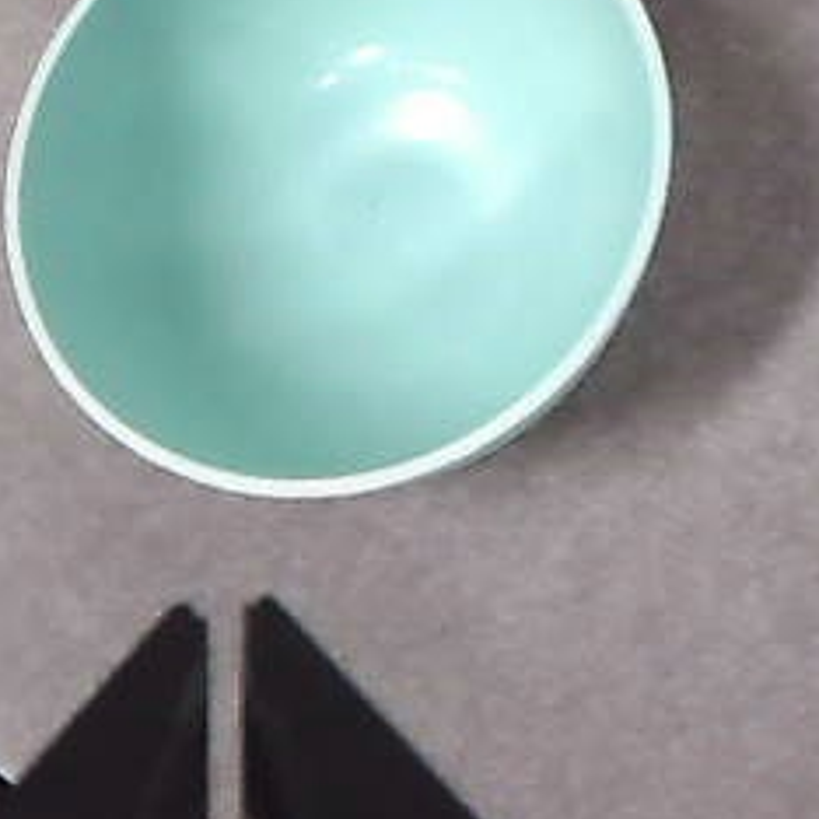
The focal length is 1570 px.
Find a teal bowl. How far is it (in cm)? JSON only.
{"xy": [341, 148], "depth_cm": 33.2}
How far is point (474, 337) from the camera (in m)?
0.307
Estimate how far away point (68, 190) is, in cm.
31.2
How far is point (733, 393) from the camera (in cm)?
29.3
